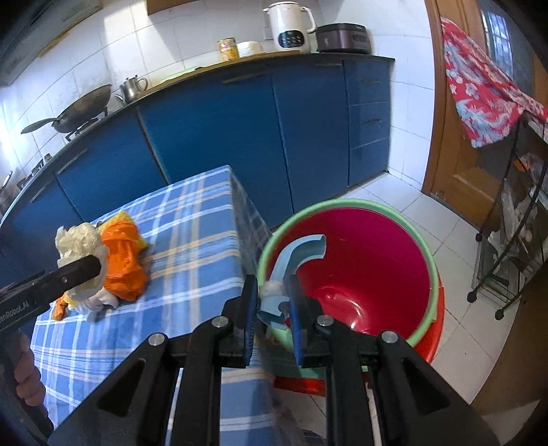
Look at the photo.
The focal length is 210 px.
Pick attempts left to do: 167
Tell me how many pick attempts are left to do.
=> There are 167 pick attempts left to do.
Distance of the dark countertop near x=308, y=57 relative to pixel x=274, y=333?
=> 893mm
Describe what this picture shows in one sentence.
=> A black gripper holds a curved grey-blue object in a kitchen with blue cabinets, a table with a blue checked cloth and a round green-rimmed basin with a red inside.
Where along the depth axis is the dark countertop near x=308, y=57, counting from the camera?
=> 618mm
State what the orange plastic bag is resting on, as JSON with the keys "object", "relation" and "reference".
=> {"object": "orange plastic bag", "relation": "on", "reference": "table with a checked tablecloth"}
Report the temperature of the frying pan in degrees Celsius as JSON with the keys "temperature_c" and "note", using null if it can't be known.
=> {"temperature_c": null, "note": "The pan's temperature can't be told from a photo."}
